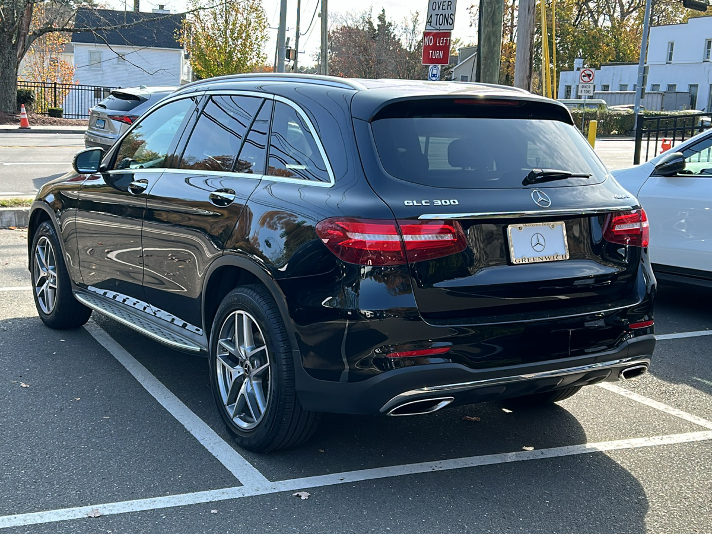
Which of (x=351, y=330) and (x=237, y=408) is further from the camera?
(x=237, y=408)

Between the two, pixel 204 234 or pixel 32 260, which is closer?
pixel 204 234

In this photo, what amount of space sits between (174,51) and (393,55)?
57.3ft

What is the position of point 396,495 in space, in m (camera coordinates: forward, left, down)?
(3.78, -0.17, 0.98)

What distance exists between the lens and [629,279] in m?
4.16

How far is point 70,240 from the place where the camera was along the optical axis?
5.91 meters

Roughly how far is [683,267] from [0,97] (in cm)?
3030

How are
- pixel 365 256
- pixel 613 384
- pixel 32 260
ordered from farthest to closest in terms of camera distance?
pixel 32 260 → pixel 613 384 → pixel 365 256

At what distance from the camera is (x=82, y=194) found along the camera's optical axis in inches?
227

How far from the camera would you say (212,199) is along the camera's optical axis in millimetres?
4424

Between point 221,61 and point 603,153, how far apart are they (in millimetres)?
18865

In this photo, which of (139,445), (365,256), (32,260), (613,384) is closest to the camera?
(365,256)

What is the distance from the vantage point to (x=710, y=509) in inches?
146

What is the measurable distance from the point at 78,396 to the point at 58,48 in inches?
2206

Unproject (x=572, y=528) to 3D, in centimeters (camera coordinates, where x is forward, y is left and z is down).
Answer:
(349, -86, 104)

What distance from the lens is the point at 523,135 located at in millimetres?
4178

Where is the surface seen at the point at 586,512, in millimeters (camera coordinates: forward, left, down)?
(3654, -958, 1019)

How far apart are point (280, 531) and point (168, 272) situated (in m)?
1.89

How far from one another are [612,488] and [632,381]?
182 centimetres

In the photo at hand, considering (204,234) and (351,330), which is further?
(204,234)

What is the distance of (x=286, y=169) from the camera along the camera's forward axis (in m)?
4.13

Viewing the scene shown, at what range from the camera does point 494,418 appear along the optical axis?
4811mm

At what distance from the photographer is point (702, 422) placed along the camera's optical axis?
483cm
